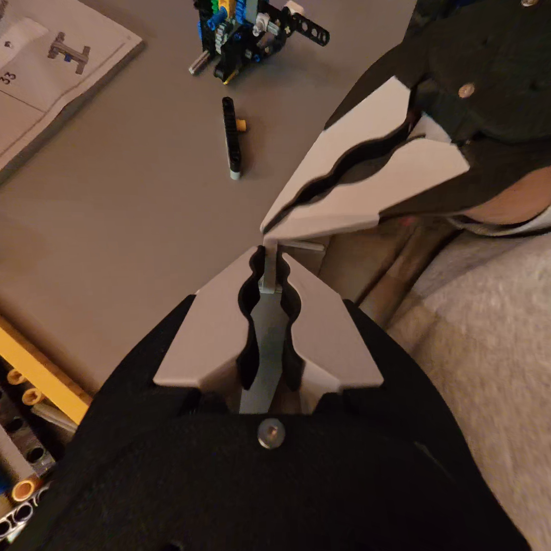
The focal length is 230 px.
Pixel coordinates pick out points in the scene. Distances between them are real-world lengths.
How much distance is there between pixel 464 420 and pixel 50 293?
224mm

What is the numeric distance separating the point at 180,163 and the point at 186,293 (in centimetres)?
9.2

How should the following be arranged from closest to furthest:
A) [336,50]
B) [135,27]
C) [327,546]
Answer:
[327,546]
[135,27]
[336,50]

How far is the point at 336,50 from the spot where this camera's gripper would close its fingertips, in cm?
22.0

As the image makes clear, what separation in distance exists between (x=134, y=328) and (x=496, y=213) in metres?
0.223

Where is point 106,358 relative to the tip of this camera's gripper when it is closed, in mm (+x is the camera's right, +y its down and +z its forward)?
(-90, 59, -30)

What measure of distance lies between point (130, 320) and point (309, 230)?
112 mm

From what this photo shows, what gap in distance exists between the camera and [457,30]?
0.345 feet

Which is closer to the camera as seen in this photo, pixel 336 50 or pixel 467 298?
pixel 467 298

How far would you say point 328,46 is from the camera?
0.220 meters

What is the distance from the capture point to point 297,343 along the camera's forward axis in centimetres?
7.5

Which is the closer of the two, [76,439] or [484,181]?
[76,439]

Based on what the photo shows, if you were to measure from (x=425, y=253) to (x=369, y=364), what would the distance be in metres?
0.170

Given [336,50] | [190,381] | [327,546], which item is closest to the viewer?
[327,546]

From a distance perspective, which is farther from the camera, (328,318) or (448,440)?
(328,318)

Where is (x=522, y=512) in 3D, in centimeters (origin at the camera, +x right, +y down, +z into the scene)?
(10.2, 9.8, 9.5)

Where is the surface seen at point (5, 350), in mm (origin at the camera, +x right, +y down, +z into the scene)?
(-127, 35, 109)

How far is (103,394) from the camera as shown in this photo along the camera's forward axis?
0.200 feet

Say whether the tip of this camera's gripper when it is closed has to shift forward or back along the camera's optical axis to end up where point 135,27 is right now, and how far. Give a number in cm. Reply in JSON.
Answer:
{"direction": "forward", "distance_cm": 2.8}

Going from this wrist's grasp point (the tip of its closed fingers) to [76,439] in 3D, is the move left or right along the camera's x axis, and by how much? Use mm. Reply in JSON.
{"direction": "left", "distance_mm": 45}

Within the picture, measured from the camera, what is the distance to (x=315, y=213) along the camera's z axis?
122 millimetres

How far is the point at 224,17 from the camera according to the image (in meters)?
0.153

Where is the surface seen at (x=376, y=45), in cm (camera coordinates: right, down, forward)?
(10.3, -23.3, 23.4)

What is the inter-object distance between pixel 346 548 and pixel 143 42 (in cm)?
28.7

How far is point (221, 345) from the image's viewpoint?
0.245 ft

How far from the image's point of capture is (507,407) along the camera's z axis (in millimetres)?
112

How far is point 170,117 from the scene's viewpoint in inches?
6.59
